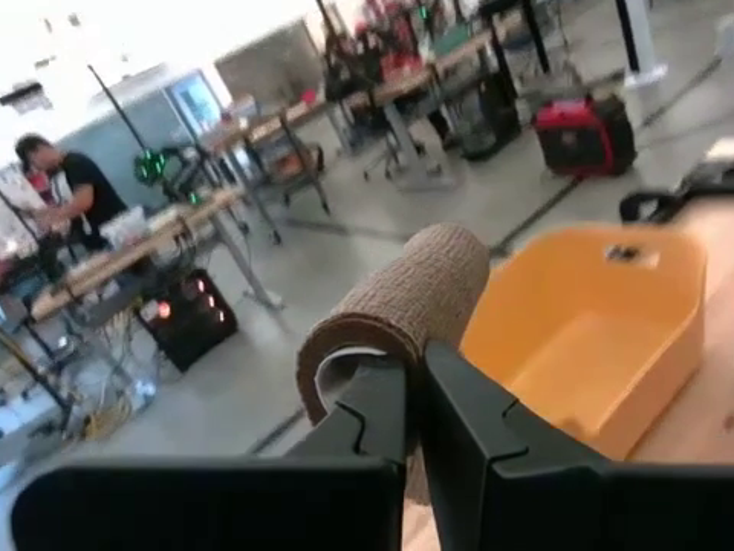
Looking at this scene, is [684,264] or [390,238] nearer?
[684,264]

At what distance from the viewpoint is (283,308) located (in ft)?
11.05

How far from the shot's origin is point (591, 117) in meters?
2.60

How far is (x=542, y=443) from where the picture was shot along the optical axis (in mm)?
63

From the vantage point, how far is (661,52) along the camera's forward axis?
3990mm

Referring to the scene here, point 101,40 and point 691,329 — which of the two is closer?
point 691,329

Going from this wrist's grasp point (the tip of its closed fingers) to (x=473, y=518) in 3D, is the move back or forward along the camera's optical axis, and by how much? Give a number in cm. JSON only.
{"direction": "back", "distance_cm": 4.4}

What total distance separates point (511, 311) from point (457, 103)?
3.66 meters

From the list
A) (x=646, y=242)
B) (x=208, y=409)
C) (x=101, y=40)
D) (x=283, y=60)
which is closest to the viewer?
(x=646, y=242)

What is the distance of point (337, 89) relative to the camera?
4082 millimetres

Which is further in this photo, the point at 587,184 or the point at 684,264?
the point at 587,184

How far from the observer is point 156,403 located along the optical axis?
3.02m

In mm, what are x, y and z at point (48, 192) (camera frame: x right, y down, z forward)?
(-2167, -567, 3307)

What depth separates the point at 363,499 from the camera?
3.5cm

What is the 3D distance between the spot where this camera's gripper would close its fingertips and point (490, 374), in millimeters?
476

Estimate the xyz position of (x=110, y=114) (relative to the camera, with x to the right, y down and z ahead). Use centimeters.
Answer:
(-199.8, -126.0, 381.5)

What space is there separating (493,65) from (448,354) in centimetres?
426.3

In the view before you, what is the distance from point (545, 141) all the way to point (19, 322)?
3.35 meters

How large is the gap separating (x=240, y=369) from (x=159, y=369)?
2.586 ft

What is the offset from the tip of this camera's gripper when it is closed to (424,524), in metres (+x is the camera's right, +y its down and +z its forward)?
(0.046, 0.215, 0.355)

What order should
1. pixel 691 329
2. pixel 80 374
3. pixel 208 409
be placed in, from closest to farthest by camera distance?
pixel 691 329, pixel 208 409, pixel 80 374

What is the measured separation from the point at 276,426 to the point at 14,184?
8.307ft

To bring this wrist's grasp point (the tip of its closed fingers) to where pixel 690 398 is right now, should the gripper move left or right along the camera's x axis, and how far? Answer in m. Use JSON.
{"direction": "right", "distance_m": 0.288}

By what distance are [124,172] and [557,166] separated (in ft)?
10.38

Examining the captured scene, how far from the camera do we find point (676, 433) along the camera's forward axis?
0.43m

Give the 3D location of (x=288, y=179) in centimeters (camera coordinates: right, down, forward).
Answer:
(-76.7, -93.1, 482.7)

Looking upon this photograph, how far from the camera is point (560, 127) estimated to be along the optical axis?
2800 mm
